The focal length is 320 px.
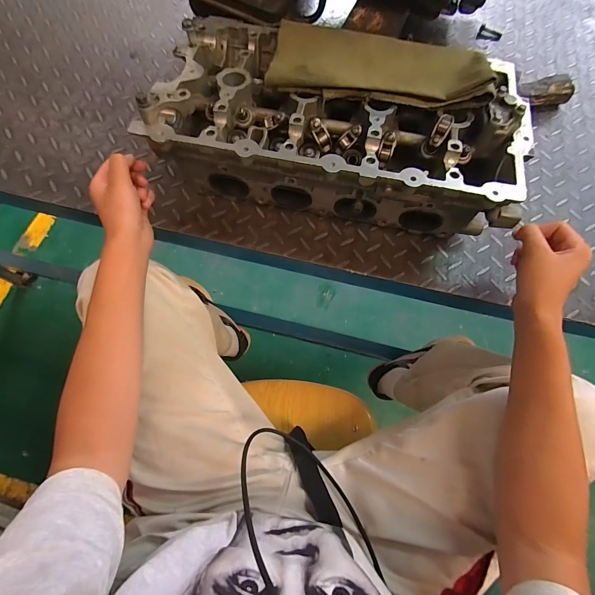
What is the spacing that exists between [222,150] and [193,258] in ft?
3.03

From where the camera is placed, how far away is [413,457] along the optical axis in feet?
1.40

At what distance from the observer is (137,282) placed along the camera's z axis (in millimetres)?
379

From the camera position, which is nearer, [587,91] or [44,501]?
[44,501]

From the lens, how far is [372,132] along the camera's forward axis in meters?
0.37

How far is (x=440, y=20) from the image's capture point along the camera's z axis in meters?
0.68

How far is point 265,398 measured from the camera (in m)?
0.63

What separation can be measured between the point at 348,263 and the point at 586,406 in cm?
33.3

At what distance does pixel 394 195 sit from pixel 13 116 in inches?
25.15

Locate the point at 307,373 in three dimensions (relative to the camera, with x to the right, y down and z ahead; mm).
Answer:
(35, 258, 1075)

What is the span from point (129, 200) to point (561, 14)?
96.8 cm

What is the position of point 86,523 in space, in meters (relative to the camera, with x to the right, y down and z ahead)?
(-0.167, 0.179, 0.250)

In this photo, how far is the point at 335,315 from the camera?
1156 mm

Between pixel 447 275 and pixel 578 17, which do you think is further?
pixel 578 17

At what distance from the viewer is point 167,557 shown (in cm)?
29.5

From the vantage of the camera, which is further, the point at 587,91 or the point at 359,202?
the point at 587,91

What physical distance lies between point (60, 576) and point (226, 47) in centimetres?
59.8

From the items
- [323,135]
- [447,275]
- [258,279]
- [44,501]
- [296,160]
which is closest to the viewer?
[44,501]

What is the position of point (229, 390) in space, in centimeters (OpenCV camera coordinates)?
(-10.5, 14.5, 49.2)

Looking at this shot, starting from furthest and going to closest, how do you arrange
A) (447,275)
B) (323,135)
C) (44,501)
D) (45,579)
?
(447,275), (323,135), (44,501), (45,579)

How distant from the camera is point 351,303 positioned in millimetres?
1163

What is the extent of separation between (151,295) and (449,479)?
44.0 centimetres

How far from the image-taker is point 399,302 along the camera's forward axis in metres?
1.16
